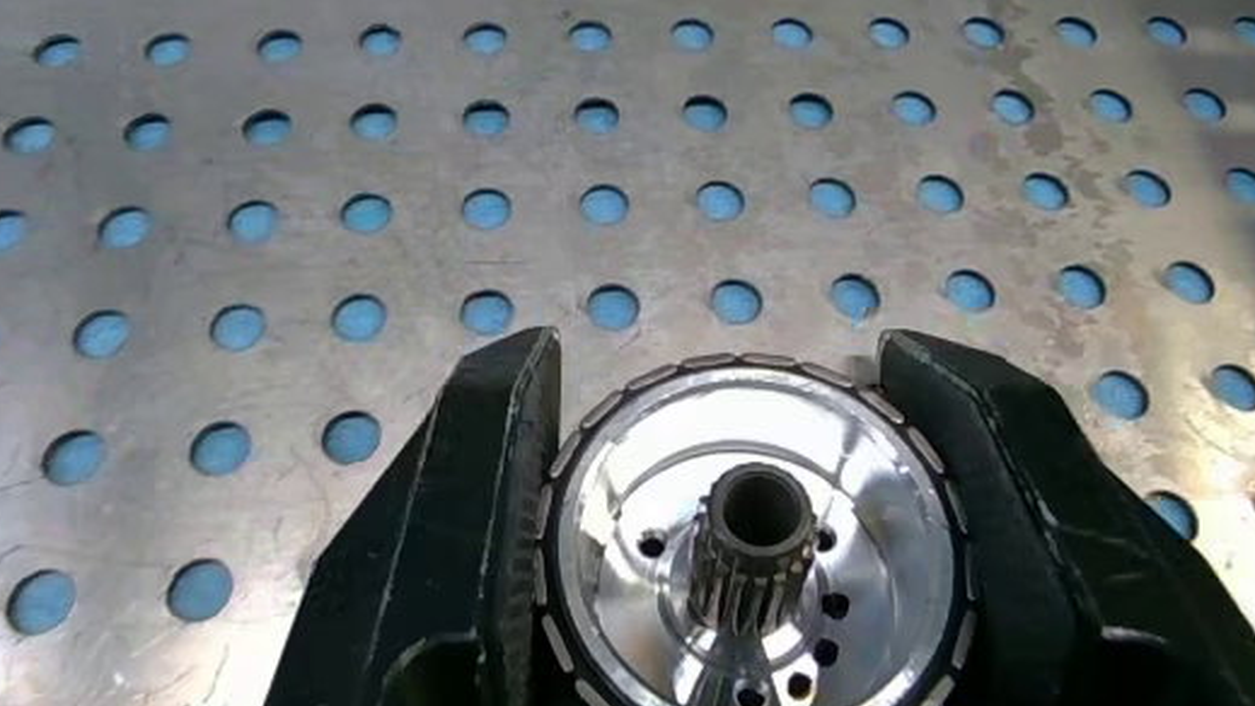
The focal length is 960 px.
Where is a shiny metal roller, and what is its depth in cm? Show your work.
Pixel: (750, 591)
Edges: (546, 600), (963, 574)
Size in pixels = √((963 - 546)² + (600 - 574)²) = 418 px
Real size ≈ 3.4 cm
Distance from the camera = focal length × real size / size in pixels = 960 × 3.4 / 418 = 7.8 cm
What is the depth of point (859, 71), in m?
0.150
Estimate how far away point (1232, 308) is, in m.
0.132
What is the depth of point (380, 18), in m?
0.149
